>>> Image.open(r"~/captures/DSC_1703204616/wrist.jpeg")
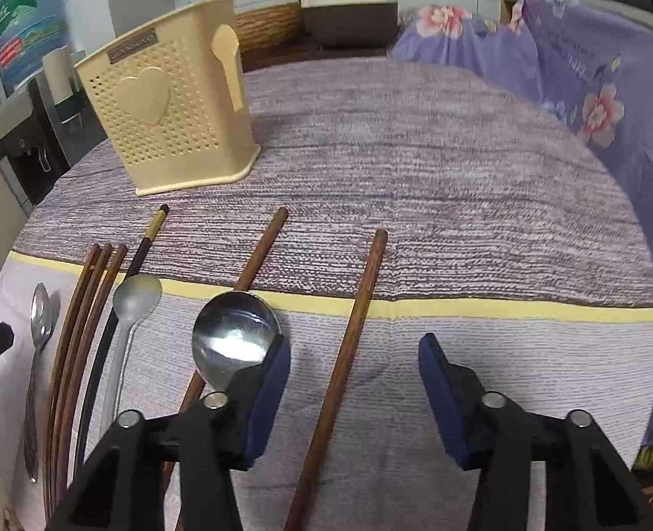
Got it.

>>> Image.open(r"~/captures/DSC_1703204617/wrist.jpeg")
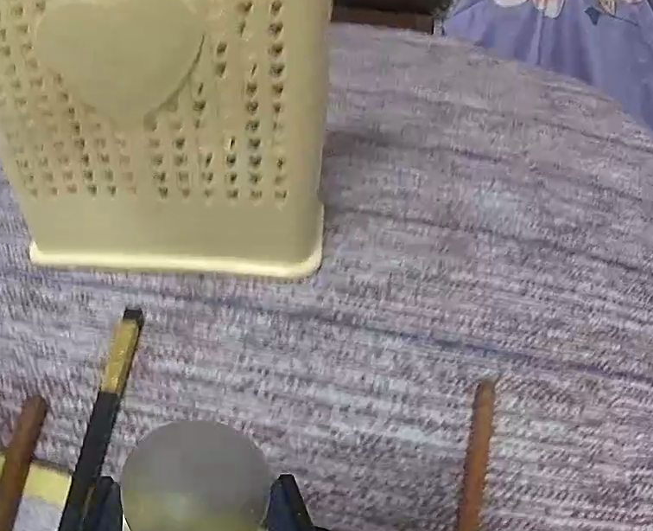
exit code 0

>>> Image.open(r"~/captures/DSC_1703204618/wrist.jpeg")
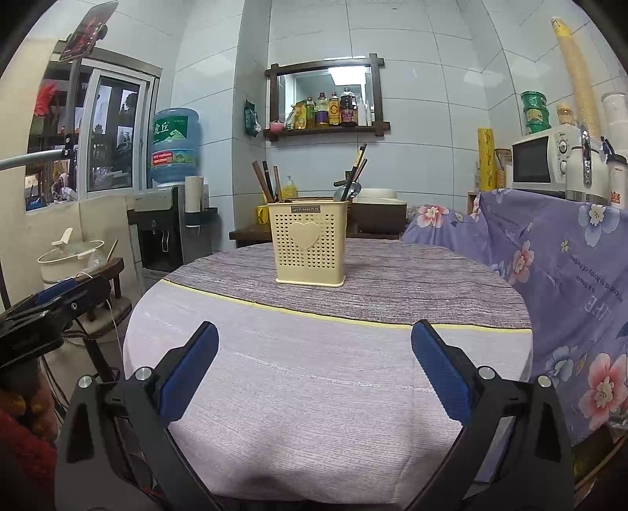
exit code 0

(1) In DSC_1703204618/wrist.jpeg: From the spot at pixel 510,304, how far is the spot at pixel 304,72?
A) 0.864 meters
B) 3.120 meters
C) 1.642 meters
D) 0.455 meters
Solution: C
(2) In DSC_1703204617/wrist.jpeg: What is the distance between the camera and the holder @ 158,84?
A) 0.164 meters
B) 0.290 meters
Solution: A
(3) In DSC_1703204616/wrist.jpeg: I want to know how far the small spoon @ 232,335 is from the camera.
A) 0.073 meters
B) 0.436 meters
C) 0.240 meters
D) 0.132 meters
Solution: D
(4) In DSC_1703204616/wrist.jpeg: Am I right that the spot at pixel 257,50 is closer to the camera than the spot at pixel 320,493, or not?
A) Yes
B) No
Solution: B
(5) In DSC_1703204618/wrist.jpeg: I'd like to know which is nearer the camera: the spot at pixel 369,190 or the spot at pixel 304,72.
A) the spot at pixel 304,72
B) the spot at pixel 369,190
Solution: B
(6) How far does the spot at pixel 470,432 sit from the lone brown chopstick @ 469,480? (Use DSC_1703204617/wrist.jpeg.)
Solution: 0.019 meters.
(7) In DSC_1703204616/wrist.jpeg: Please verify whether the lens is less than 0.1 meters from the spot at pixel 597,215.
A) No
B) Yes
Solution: A
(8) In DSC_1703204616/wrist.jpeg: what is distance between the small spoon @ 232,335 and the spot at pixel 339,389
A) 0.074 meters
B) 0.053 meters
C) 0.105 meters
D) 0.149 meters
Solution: B
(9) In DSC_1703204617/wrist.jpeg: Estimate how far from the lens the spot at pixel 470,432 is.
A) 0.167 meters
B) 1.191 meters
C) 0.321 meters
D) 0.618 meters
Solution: A
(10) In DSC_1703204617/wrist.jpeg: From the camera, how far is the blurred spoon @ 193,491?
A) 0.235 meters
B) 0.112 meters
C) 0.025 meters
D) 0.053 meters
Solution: B
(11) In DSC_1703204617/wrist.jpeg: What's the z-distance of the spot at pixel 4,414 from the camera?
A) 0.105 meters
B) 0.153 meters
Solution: B
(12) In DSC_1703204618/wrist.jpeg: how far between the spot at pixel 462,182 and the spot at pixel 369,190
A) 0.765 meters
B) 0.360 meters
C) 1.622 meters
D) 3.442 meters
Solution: A
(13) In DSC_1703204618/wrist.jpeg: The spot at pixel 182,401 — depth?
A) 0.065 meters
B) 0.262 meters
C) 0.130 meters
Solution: A
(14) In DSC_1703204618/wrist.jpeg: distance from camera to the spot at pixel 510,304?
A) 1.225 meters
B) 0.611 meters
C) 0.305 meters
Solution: C
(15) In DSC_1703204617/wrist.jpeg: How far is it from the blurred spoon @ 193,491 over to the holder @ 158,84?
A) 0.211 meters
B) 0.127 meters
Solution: B
